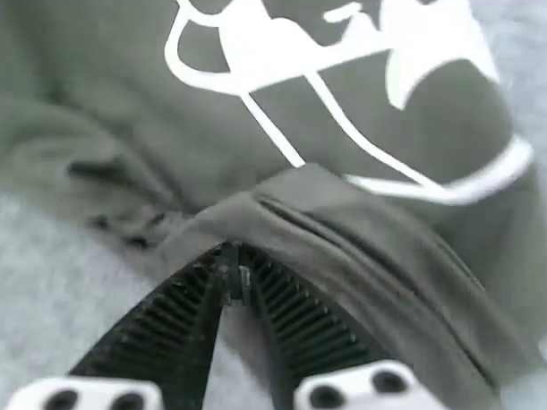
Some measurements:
Operator: The olive shirt at (360, 125): less than 0.094 meters from camera?
(a) Yes (b) No
Robot: (b) No
Operator: Distance from camera to the surface at (180, 354): does it exceed 0.06 meters?
(a) Yes (b) No
Robot: (a) Yes
Operator: What's the as-the-crow-flies distance from the olive shirt at (360, 125) to the surface at (166, 54)?
(a) 0.065 meters (b) 0.034 meters (c) 0.018 meters
Robot: (a) 0.065 meters
